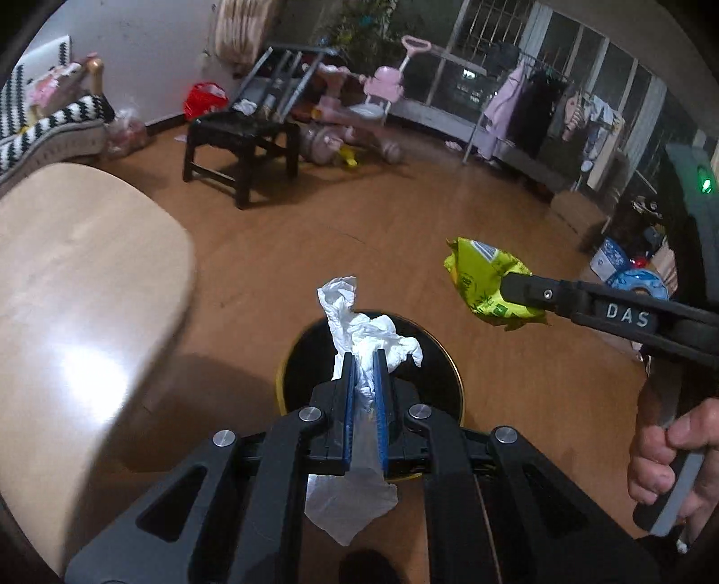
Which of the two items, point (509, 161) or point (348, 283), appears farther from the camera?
point (509, 161)

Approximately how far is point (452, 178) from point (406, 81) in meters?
1.711

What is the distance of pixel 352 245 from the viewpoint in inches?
36.53

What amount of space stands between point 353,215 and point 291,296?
1.605 feet

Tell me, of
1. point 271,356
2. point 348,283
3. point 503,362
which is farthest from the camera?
point 503,362

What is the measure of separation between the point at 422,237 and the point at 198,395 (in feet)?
3.127

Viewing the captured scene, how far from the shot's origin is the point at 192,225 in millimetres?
810

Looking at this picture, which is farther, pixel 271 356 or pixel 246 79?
pixel 246 79

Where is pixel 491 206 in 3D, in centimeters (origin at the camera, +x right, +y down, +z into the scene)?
(86.3, -54.8, 161.3)

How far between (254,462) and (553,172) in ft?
11.383

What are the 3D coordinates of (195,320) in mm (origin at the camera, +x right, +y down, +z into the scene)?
(-403, 74, 588)

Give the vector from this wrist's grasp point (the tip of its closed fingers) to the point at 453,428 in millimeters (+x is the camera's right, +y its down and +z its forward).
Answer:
(27, 5, -62)

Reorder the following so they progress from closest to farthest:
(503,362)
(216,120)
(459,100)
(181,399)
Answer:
(181,399), (503,362), (216,120), (459,100)

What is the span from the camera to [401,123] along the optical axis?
2728 millimetres

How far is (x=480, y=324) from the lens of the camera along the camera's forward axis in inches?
32.69

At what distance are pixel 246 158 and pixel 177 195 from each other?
37.1 cm

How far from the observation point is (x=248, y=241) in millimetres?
821

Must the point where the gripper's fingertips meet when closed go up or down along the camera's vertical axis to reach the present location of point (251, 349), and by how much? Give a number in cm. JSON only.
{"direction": "down", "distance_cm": 10.0}

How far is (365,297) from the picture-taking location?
2.576 feet

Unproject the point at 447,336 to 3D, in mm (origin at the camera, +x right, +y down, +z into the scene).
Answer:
(250, 134, 760)

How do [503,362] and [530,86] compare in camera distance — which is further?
[530,86]

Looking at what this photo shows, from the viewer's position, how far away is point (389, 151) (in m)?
1.547

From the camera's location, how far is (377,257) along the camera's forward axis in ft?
3.033

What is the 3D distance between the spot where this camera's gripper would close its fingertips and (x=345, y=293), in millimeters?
39

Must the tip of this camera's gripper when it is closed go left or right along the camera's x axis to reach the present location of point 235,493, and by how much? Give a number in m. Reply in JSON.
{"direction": "left", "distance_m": 0.032}

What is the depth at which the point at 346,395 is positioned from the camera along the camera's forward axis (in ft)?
0.289

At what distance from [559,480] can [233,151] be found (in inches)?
42.90
